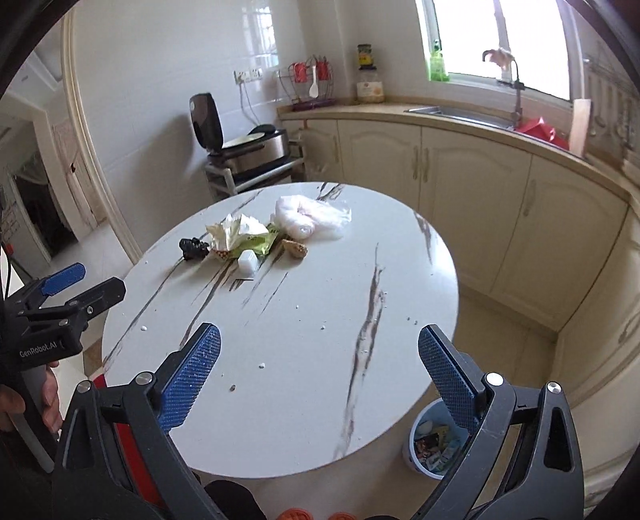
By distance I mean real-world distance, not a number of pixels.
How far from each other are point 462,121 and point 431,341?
2.619ft

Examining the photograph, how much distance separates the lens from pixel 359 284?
25.8 cm

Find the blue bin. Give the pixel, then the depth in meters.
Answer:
(434, 444), 0.496 meters

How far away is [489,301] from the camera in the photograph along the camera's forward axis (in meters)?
0.82

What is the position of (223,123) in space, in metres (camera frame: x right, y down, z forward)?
(-0.426, -0.613, 0.940)

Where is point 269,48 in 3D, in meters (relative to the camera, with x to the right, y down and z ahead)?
(-0.241, -1.060, 0.890)

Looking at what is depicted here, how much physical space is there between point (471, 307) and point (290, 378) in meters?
0.98

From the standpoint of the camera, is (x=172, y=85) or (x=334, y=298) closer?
(x=334, y=298)

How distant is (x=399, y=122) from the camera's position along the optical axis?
2.375 ft

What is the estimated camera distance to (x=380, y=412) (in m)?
0.15

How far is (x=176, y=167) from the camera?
34.56 inches

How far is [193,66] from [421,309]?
3.859 feet

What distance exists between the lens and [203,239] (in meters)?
0.38

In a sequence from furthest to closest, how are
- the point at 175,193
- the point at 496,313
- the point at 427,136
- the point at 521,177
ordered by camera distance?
the point at 175,193 > the point at 496,313 > the point at 427,136 > the point at 521,177

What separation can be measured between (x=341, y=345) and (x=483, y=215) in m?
0.75

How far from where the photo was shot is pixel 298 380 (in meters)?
0.18

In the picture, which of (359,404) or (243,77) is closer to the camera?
(359,404)

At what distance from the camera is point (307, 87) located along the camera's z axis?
1.02 metres

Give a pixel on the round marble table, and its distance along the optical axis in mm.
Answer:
[320, 400], 168 mm
